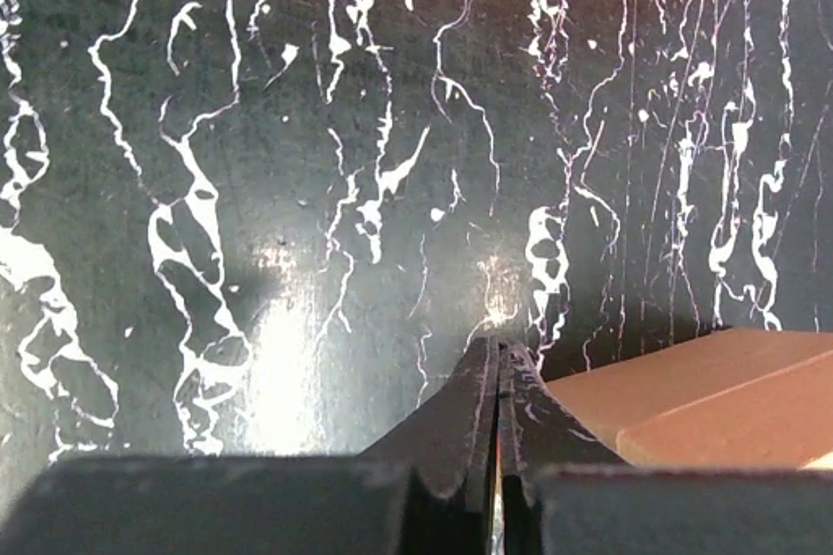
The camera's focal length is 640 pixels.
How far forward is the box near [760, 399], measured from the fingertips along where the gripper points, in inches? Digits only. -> 1.7
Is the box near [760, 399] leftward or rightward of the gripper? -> right
